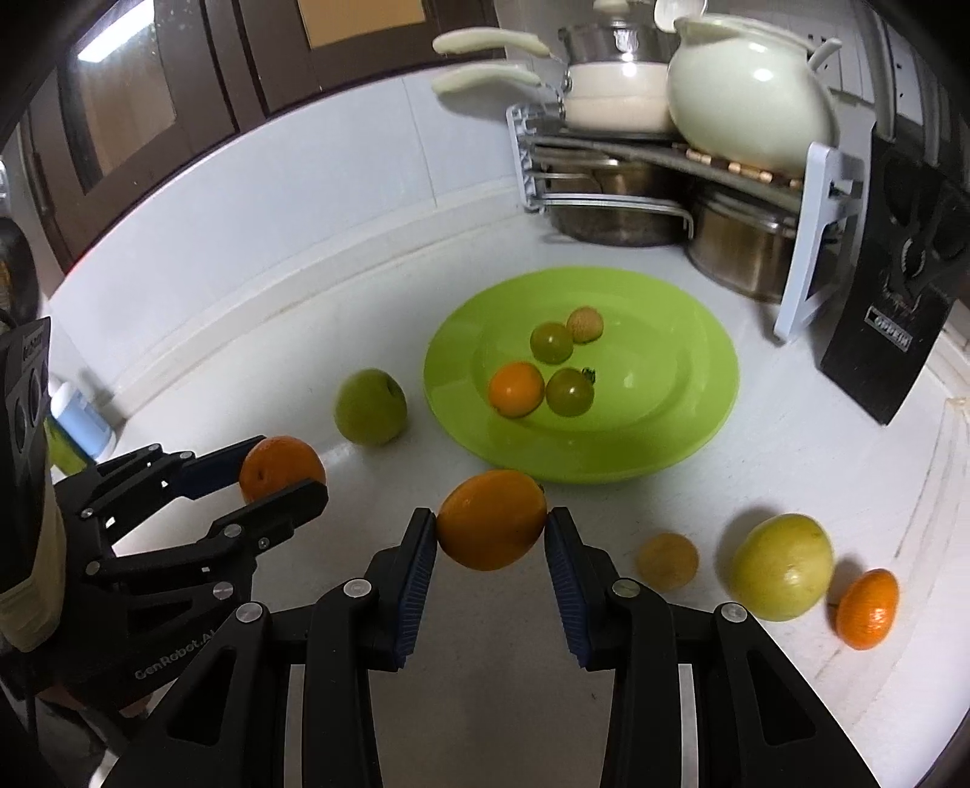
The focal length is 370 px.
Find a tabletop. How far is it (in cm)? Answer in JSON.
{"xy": [545, 707], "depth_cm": 12.4}
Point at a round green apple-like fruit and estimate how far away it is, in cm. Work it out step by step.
Location: (370, 407)
Edges: (351, 375), (388, 442)
Span in pixels = sqrt((388 - 351)**2 + (442 - 375)**2) = 77 px
True span ~ 4.8 cm
Distance = focal length * true span / span in pixels = 370 * 4.8 / 77 = 23.1 cm
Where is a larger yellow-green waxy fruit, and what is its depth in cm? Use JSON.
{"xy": [781, 568], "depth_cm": 10.5}
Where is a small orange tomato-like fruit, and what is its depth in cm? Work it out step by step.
Location: (517, 388)
Edges: (495, 410), (537, 369)
Span in pixels = sqrt((537 - 495)**2 + (410 - 369)**2) = 59 px
True span ~ 3.4 cm
Distance = focal length * true span / span in pixels = 370 * 3.4 / 59 = 21.3 cm
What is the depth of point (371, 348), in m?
0.322
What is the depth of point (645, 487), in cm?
18.7
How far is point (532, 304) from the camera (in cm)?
30.4
